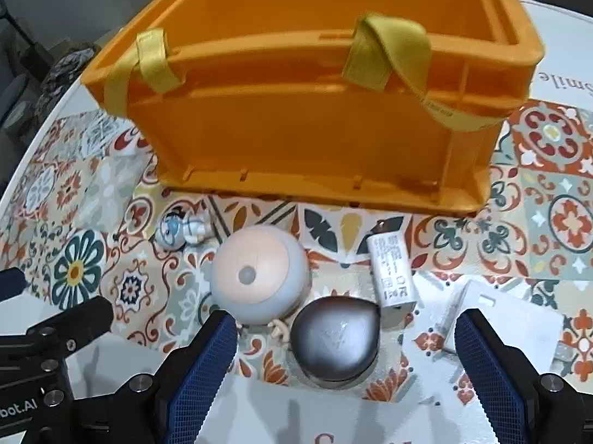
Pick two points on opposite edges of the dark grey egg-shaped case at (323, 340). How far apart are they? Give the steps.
Real span ~ 5.4 cm
Edge pixels: (289, 337), (379, 346)
Apparent span = sqrt((379 - 289)**2 + (346 - 337)**2) = 90 px
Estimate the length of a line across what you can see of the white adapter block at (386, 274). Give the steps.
Real span ~ 2.2 cm
Edge pixels: (373, 277), (410, 269)
Apparent span = sqrt((410 - 373)**2 + (277 - 269)**2) = 38 px
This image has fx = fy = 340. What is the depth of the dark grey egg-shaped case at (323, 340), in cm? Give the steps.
Depth = focal length * real span / apparent span = 340 * 5.4 / 90 = 20.4 cm
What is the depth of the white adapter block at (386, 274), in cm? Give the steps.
Depth = focal length * real span / apparent span = 340 * 2.2 / 38 = 19.7 cm
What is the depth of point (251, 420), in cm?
19.5
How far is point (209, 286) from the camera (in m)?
0.244
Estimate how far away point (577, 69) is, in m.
0.327
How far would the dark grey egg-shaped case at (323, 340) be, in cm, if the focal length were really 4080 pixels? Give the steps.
Depth = focal length * real span / apparent span = 4080 * 5.4 / 90 = 244.8 cm
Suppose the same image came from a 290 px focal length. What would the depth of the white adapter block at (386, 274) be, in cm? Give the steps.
Depth = focal length * real span / apparent span = 290 * 2.2 / 38 = 16.8 cm
